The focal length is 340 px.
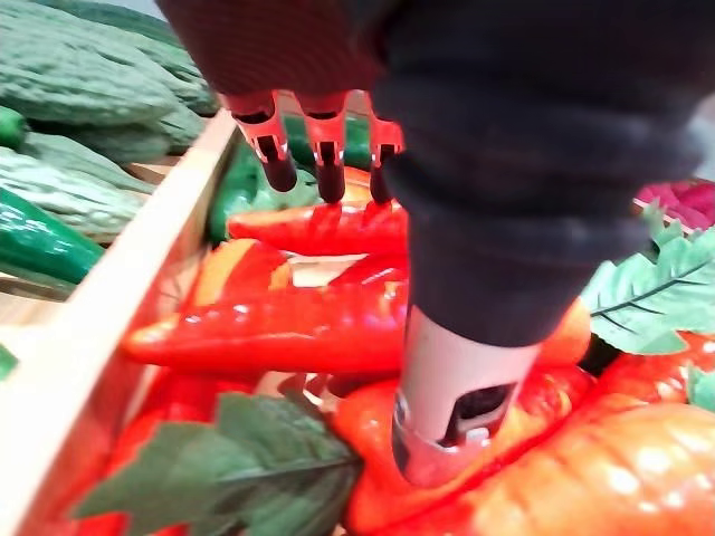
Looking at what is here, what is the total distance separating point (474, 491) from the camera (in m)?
0.09

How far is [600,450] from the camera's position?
90mm

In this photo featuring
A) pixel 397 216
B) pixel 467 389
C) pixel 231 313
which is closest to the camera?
pixel 467 389

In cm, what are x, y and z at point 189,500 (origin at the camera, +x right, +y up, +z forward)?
(-4.0, -5.0, 7.6)

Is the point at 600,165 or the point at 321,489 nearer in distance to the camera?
the point at 600,165

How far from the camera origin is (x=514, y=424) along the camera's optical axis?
102 mm

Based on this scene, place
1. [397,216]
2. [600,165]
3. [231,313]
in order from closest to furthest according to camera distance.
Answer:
1. [600,165]
2. [231,313]
3. [397,216]

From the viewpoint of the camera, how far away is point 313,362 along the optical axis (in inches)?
3.88

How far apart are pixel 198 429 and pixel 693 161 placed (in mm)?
109

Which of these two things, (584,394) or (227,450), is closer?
(227,450)

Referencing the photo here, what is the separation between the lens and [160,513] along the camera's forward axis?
0.245 ft

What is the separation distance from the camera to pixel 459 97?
46 mm

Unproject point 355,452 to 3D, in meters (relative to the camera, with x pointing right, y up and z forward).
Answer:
(-0.003, -0.050, 0.096)

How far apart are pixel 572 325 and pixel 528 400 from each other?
0.093ft

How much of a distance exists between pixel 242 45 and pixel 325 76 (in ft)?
0.06

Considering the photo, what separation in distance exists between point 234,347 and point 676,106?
0.10m

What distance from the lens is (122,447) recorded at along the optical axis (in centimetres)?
9.0

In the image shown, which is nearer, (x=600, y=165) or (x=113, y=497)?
(x=600, y=165)

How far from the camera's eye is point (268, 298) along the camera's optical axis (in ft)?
0.34

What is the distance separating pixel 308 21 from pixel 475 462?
11.0cm

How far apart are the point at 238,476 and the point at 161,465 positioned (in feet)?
0.06

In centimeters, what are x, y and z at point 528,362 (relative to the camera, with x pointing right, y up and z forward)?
(3.4, -1.8, 7.1)

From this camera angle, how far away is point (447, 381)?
7.1cm
